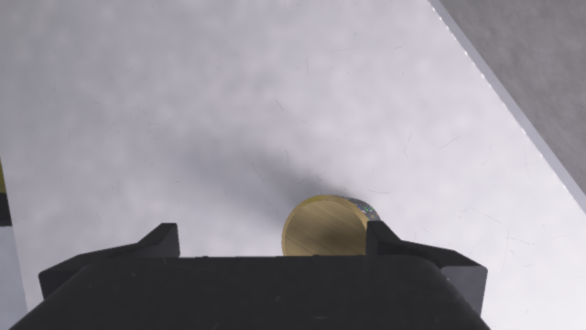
Of the pair the surface at (352, 181) and the can at (327, 226), the one farther out is the surface at (352, 181).
The surface at (46, 199) has a depth from the camera of 0.474 meters.
The depth of the surface at (319, 189) is 0.329 meters.
Taking depth into account, the can at (327, 226) and the surface at (109, 230) are 0.367 meters apart.
The image puts the surface at (109, 230) at a depth of 0.422 meters.
Between the surface at (113, 58) and the surface at (450, 198), the greater distance from the camera belongs to the surface at (113, 58).
The surface at (122, 76) is at a depth of 0.453 meters.
